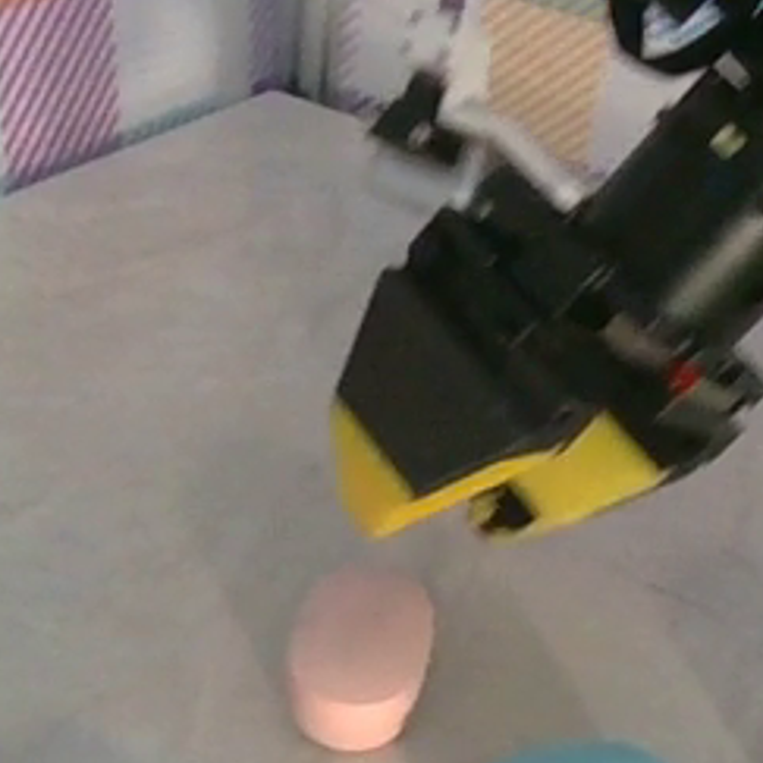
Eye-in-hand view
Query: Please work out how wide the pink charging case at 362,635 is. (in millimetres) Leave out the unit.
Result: 40
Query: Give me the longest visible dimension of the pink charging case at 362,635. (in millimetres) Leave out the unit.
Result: 57
